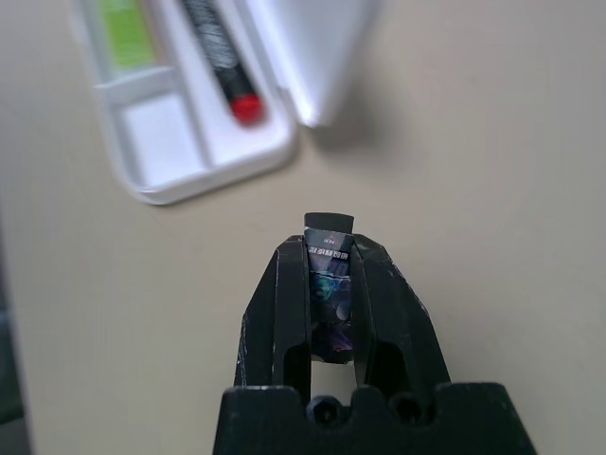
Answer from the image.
What distance is pixel x=348, y=115 from the camera at? Measure in metres. No need to be exact.
0.20 m
What distance is pixel x=167, y=429 from the camera at? Measure in metres. No need to be exact.
0.16 m
What distance is pixel x=590, y=100 from the camera at? Measure in metres. No need to be exact.
0.21 m
